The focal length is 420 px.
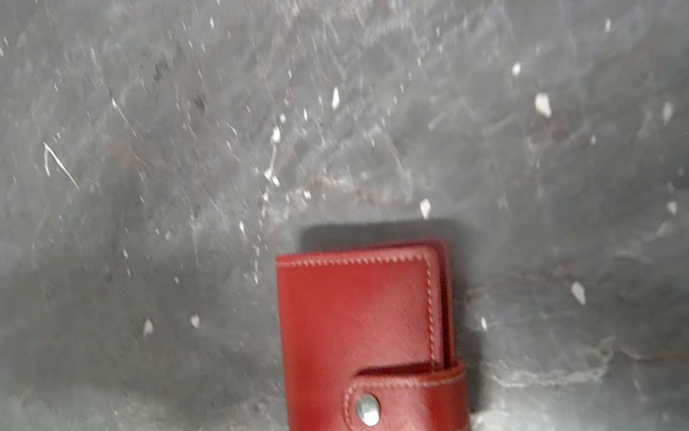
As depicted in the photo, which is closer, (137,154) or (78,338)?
(137,154)

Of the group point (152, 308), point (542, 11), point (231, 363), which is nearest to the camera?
point (542, 11)

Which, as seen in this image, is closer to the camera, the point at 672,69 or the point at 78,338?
the point at 672,69

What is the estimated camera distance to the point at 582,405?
12.2 centimetres

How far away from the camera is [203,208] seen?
0.784ft

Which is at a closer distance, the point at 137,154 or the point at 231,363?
the point at 231,363

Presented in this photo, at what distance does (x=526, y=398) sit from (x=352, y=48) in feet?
0.470

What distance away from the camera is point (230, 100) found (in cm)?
22.7

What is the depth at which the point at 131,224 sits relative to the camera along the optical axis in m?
0.285

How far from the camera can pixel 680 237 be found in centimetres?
11.0

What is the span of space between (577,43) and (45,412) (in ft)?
1.545

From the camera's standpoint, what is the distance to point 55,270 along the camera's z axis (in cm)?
36.1

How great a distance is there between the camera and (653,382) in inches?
4.38

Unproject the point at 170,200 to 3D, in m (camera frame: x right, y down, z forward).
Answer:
(-0.103, -0.007, 0.259)

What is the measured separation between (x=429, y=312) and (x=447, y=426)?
3.5 centimetres

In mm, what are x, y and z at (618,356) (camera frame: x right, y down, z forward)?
(83, 40, 117)

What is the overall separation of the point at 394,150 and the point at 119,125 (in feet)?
0.702

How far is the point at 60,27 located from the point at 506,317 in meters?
0.380

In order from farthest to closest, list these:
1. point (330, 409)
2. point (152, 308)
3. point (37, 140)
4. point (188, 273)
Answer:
point (37, 140)
point (152, 308)
point (188, 273)
point (330, 409)

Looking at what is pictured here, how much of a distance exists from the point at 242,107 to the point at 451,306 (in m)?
0.142

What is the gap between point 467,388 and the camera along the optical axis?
0.137 metres

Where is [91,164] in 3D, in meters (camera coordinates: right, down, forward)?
(-0.180, -0.032, 0.319)

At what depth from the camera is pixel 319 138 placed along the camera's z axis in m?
0.190
